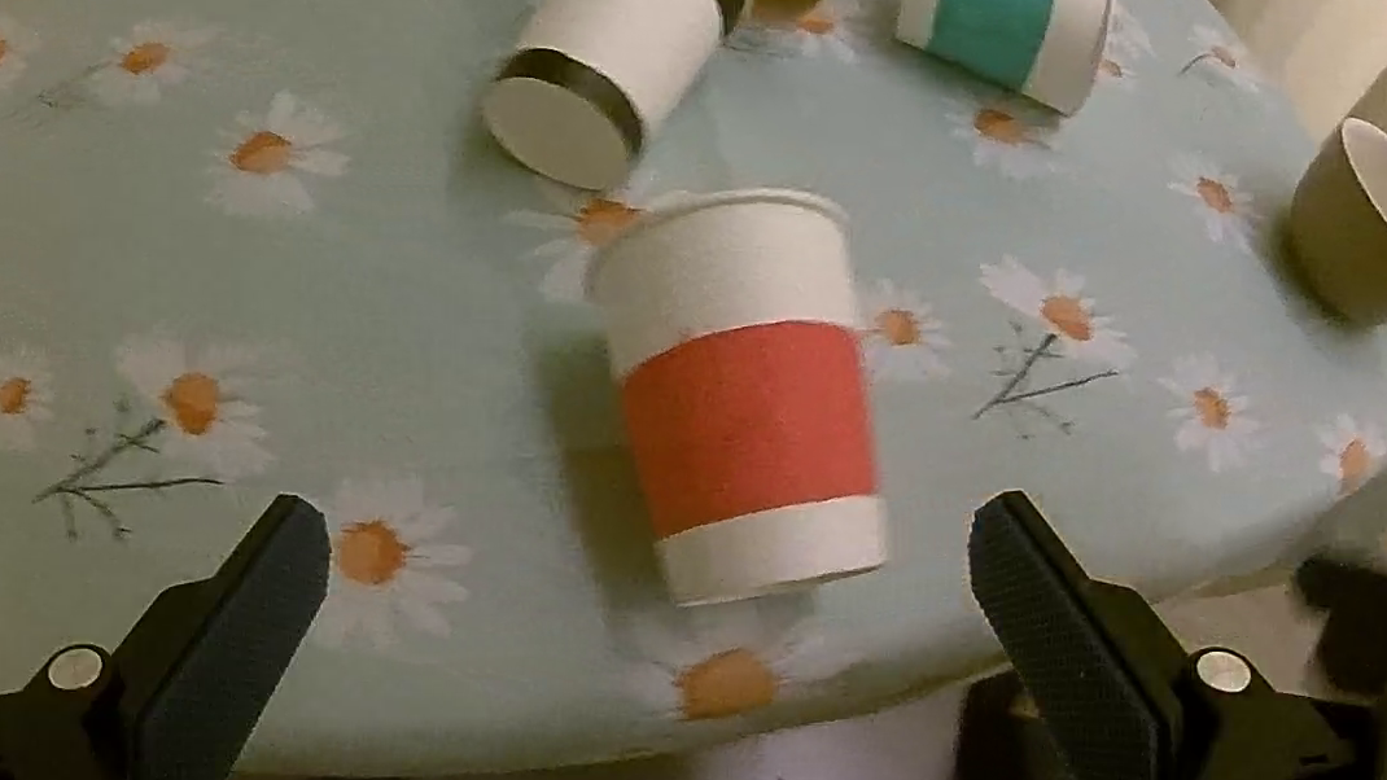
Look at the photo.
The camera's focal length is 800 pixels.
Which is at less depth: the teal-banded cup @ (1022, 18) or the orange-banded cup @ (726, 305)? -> I'd say the orange-banded cup.
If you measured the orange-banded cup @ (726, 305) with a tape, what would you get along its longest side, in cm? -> About 9.3 cm.
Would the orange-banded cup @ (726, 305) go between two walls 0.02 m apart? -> no
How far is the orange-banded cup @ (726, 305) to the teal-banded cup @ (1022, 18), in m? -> Straight line: 0.217 m.
